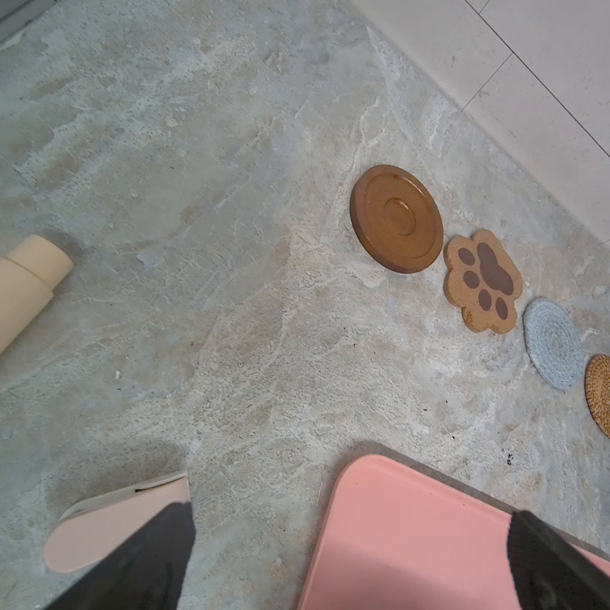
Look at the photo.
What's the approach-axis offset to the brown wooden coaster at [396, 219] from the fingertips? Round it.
~12 in
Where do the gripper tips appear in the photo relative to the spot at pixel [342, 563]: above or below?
Above
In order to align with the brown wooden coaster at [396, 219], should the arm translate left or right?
Right
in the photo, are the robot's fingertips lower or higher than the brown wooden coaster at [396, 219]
Lower
